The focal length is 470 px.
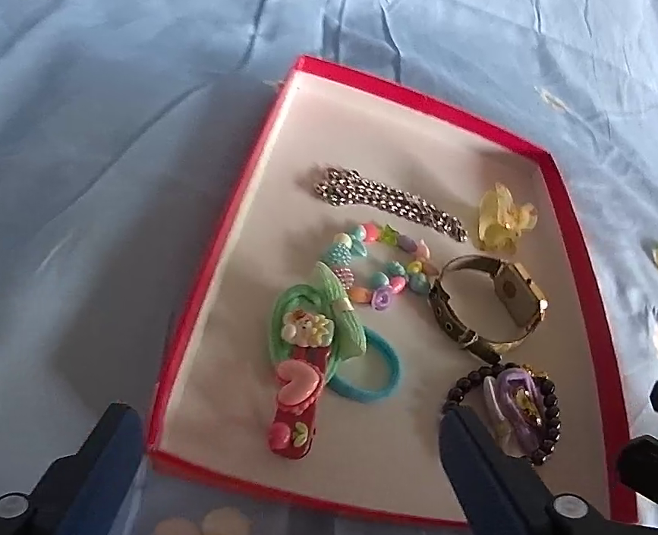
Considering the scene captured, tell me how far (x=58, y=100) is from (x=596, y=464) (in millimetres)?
393

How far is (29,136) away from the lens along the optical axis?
0.24 m

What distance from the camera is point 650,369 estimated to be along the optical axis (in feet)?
0.82

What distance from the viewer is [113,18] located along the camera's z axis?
36.2 centimetres

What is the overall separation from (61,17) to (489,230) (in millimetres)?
408

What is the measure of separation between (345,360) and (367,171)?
0.446 ft

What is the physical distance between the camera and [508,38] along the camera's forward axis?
484 mm

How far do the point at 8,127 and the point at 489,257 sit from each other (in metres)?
0.31

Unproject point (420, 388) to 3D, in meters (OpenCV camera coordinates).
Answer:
(0.041, 0.053, 0.201)

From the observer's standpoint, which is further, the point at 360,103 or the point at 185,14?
the point at 185,14

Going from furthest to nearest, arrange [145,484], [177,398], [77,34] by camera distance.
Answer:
[77,34], [177,398], [145,484]

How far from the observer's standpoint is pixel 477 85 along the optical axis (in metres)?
0.41

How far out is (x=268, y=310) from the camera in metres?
0.20

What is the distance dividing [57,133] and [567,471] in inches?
13.50

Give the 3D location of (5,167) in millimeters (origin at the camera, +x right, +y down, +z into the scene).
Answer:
(-189, -62, 225)

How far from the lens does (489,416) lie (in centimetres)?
19.6

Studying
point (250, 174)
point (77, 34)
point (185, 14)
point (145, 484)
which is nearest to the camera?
point (145, 484)

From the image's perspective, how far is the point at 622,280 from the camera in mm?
306

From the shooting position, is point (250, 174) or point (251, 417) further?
point (250, 174)

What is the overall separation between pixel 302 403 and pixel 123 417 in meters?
0.08

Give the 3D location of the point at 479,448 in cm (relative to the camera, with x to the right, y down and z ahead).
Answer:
(3.2, 3.7, 8.9)

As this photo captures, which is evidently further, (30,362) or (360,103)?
(360,103)

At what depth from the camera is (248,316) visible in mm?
196
